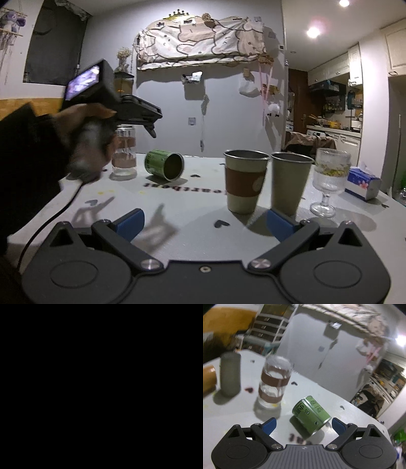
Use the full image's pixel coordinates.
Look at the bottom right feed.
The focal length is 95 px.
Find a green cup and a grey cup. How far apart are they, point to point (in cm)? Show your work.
Green cup: pixel (311, 415), depth ≈ 22.0 cm
Grey cup: pixel (230, 374), depth ≈ 18.5 cm
Gap in the image plane ≈ 23.0 cm
Depth gap = 22.0 - 18.5 = 3.5 cm
Total distance = sqrt(gap in the image plane^2 + depth gap^2) = sqrt(23.0^2 + 3.5^2) = 23.3 cm
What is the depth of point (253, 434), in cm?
8.1
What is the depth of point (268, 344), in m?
0.77
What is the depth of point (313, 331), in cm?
83.4
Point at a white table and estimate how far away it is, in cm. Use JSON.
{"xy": [241, 418], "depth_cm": 19.4}
